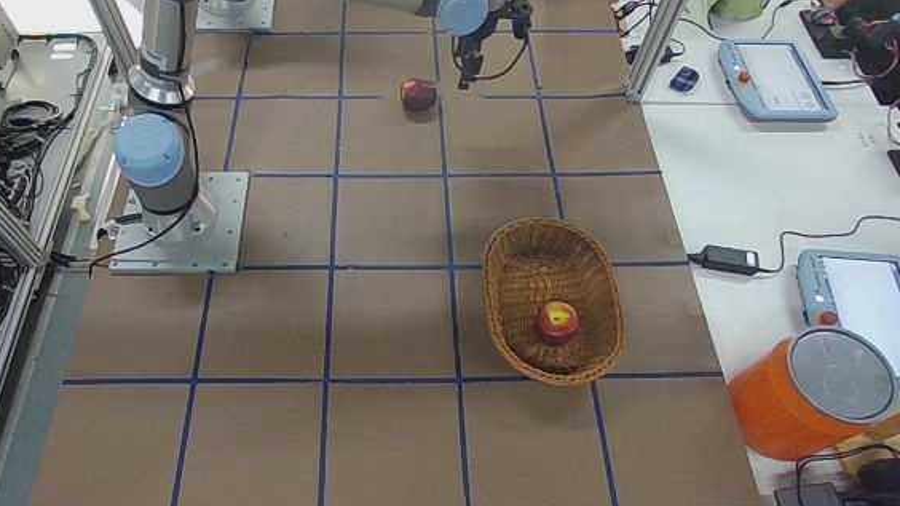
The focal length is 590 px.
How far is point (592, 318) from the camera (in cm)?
108.8
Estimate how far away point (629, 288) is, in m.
1.151
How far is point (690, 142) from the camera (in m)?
1.441
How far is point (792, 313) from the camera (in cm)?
120.3
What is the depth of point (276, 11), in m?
1.576
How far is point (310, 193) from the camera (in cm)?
127.3
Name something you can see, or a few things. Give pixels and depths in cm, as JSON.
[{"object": "dark blue mouse", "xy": [686, 79], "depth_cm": 152.0}, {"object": "black power adapter", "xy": [715, 257], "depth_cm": 125.9}, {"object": "orange bucket grey lid", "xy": [811, 393], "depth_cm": 90.9}]
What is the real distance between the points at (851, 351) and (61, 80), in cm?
273.8
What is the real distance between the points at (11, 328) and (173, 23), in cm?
134.4
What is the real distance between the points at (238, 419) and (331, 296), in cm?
28.7
